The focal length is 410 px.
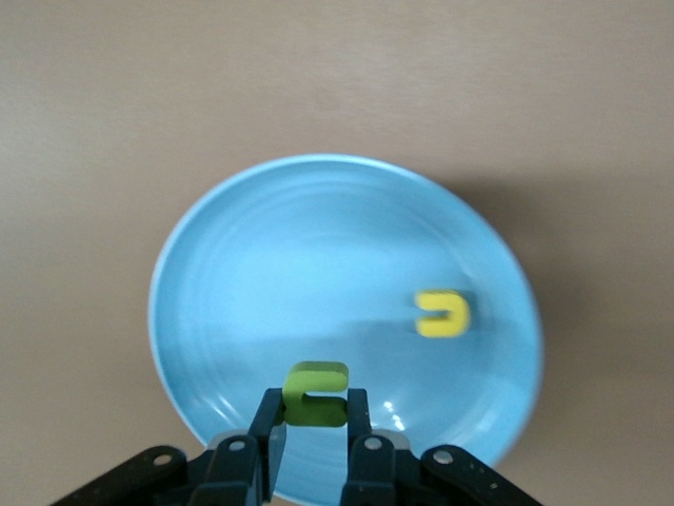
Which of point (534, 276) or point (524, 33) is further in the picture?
point (534, 276)

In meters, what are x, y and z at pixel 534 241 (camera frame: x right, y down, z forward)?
(0.093, -0.008, 0.195)

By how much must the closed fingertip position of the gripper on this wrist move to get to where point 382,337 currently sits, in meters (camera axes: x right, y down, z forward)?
(0.033, -0.019, 0.054)

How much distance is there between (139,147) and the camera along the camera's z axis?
0.22 meters

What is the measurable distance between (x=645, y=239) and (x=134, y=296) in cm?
27.4

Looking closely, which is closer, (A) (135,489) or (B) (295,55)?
(A) (135,489)

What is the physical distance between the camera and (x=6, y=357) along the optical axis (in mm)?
277

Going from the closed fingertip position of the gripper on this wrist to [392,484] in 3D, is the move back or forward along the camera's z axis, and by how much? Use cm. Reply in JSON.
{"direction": "back", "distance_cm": 7.0}

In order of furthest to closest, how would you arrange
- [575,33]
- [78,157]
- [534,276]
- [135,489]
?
[78,157]
[534,276]
[575,33]
[135,489]

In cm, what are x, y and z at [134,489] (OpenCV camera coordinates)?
(-4.9, 5.5, 9.7)

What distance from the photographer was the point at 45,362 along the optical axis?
27.2 cm

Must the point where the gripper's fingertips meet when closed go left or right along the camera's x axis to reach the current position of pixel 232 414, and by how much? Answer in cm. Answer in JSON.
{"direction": "left", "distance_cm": 5.3}

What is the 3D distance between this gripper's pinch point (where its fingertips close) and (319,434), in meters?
0.09

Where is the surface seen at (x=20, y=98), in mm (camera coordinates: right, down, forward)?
(-175, -87, 222)

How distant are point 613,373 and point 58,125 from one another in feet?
1.06

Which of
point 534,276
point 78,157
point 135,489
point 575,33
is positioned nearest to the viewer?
point 135,489

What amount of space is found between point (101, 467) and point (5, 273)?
0.15 meters

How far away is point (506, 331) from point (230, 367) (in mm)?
152

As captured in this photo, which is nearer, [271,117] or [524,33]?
[524,33]

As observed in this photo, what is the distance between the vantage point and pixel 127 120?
215mm

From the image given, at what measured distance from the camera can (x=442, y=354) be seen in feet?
0.70

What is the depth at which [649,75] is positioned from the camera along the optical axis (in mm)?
169

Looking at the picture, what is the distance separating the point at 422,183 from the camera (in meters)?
0.17

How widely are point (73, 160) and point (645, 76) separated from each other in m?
0.28

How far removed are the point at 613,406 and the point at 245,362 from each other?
20.0 cm

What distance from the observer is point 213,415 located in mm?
236

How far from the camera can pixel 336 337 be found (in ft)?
0.73
